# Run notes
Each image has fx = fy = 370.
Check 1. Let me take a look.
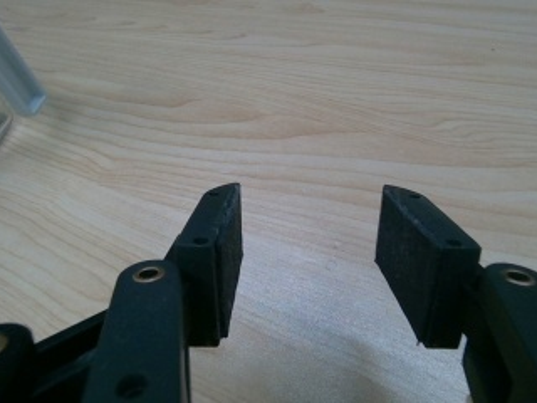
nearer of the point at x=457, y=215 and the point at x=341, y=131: the point at x=457, y=215
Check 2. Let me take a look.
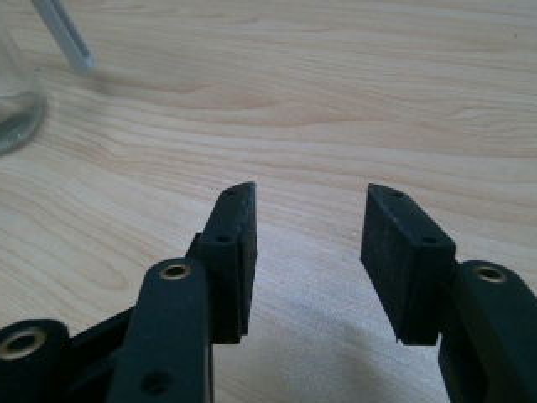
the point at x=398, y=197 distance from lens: 92 mm
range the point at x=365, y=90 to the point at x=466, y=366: 188 mm
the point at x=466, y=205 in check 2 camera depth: 159 mm
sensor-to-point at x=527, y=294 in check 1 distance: 61 mm
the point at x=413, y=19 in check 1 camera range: 301 mm
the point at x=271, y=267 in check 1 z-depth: 155 mm
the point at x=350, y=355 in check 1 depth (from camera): 128 mm
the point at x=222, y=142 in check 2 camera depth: 204 mm
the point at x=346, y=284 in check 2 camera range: 141 mm
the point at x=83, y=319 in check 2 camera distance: 143 mm
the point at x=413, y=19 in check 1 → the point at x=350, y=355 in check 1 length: 286 mm
